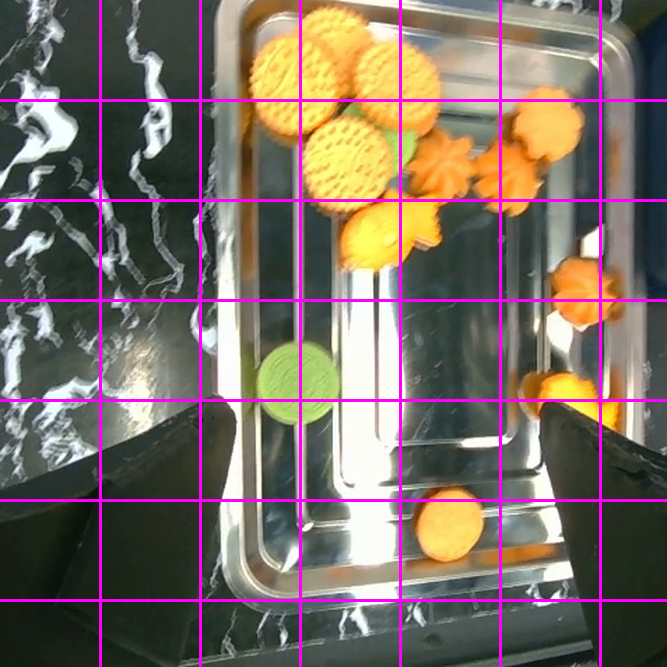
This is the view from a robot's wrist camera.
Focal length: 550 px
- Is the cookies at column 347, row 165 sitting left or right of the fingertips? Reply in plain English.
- For alignment with the cookies at column 347, row 165, the direction of travel is left.
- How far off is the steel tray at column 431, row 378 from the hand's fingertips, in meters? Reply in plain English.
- The steel tray at column 431, row 378 is located 0.176 m from the end effector's fingertips.
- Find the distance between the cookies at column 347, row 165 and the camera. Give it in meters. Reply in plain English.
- The camera is separated from the cookies at column 347, row 165 by 0.292 m.
